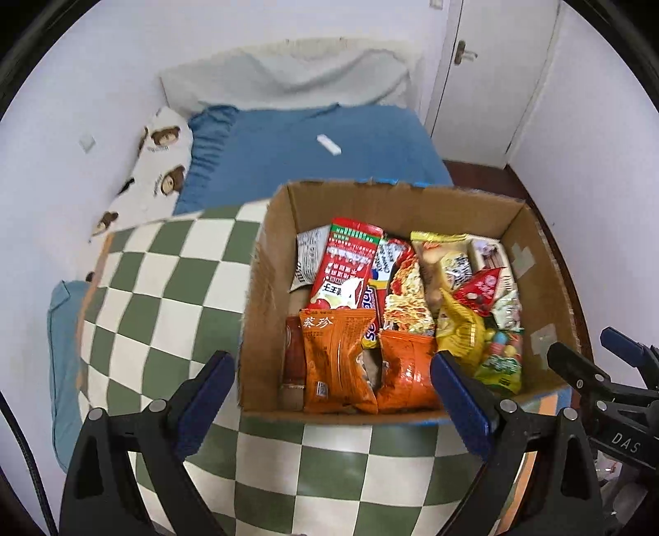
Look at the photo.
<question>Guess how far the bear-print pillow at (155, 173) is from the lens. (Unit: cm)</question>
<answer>85.6cm</answer>
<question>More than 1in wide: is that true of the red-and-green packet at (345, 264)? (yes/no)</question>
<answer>yes</answer>
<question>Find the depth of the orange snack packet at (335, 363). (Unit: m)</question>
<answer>0.226m</answer>
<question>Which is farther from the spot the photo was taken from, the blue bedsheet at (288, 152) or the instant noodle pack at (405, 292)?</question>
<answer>the blue bedsheet</answer>
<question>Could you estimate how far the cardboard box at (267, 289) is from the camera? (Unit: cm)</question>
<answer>24.9cm</answer>
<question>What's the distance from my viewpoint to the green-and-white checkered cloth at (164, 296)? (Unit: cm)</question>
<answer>31.3cm</answer>
